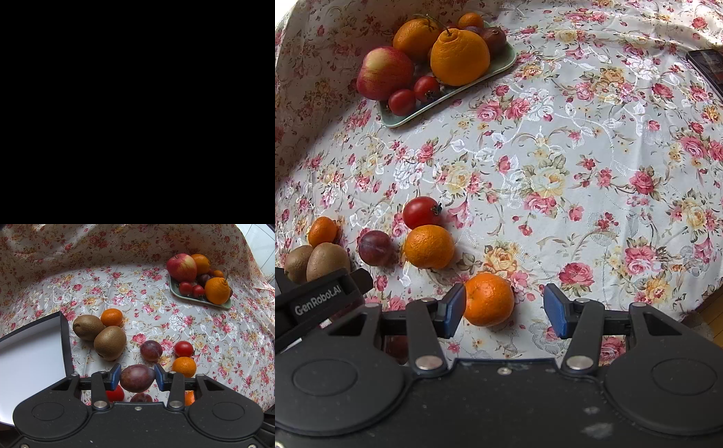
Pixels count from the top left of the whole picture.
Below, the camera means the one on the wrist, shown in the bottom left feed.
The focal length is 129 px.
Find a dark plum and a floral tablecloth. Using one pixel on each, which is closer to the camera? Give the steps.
Dark plum: pixel (137, 378), depth ~ 12.2 cm
Floral tablecloth: pixel (154, 313), depth ~ 25.8 cm
Depths: 12.2 < 25.8
Closer: dark plum
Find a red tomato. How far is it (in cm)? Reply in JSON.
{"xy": [114, 394], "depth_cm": 17.6}
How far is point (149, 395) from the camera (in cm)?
18.6
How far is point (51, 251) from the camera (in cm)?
25.1
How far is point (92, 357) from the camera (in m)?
0.22
